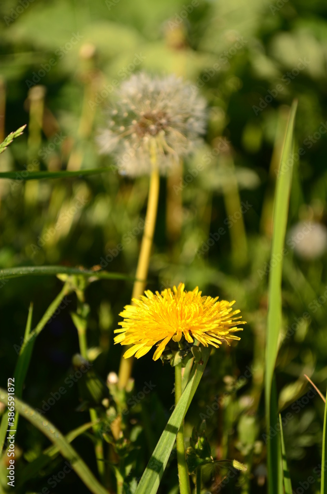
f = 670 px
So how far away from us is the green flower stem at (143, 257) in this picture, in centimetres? Roughly 28.1 centimetres
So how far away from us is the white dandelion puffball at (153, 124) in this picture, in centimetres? Roughly 28.0 centimetres
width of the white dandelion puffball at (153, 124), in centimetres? Roughly 4.7 centimetres
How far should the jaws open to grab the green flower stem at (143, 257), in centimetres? Roughly 0.3 centimetres
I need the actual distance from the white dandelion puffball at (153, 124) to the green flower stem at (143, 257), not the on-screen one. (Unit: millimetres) Roughly 56 millimetres
